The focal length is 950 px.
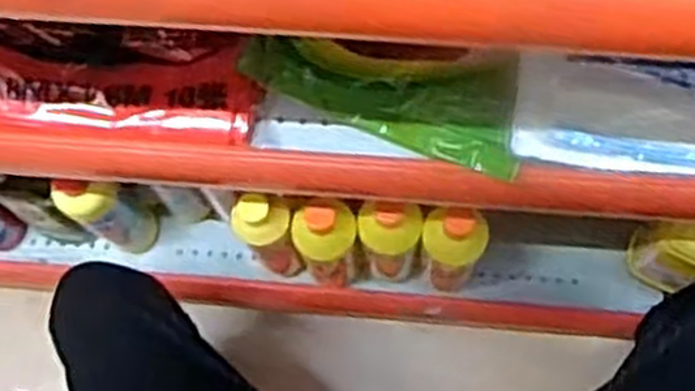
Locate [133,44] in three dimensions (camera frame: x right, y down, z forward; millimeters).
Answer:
(-164, -116, 729)

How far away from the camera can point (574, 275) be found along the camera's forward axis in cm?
105.1

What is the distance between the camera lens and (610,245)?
1035 millimetres

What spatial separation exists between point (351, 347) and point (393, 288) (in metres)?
0.231

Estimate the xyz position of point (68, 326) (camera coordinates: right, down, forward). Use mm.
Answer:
(-228, 107, 778)

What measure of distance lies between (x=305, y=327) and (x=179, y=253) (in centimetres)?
24.1

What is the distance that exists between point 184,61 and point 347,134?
0.447ft

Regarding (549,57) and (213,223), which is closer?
(549,57)

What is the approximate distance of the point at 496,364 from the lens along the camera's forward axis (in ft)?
4.112

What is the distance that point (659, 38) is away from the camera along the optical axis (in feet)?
1.556

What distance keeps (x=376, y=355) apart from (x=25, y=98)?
0.675 m

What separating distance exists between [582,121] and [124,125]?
337 mm

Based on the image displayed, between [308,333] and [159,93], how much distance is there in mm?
601

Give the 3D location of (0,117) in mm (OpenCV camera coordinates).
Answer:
(-264, -59, 726)

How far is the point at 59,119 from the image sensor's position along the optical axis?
0.705 m

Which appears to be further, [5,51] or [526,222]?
[526,222]

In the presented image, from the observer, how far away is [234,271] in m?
1.075

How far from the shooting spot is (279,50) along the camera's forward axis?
692mm

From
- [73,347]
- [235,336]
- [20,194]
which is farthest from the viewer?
[235,336]

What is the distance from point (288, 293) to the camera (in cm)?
103.8

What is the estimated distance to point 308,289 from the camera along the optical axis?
3.417ft

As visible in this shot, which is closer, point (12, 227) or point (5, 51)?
point (5, 51)

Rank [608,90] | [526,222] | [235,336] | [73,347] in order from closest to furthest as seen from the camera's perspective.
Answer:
[608,90] → [73,347] → [526,222] → [235,336]
